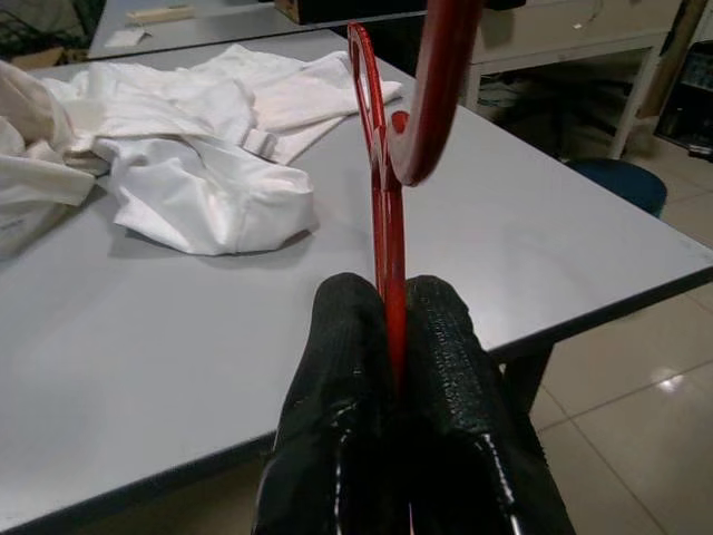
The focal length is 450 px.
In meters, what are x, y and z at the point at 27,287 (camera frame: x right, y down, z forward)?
(-0.194, 0.012, 0.267)

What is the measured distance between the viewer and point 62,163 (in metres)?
0.340

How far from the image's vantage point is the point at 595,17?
93.3cm

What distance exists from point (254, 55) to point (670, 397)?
1.017 metres

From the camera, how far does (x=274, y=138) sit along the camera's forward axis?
379 millimetres

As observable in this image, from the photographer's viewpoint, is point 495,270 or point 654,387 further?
point 654,387

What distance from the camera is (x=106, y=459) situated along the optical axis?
184mm

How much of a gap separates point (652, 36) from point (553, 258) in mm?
1048

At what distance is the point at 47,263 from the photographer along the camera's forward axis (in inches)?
11.14

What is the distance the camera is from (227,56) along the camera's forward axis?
618mm

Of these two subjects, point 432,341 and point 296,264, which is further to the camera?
point 296,264

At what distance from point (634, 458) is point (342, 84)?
0.855 metres

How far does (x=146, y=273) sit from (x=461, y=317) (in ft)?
0.811

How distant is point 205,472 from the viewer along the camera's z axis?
0.600 feet

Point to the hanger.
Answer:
(384, 167)

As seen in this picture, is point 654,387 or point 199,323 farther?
point 654,387

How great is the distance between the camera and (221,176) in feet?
0.981

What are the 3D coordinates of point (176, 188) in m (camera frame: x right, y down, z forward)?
(-0.118, -0.050, 0.297)
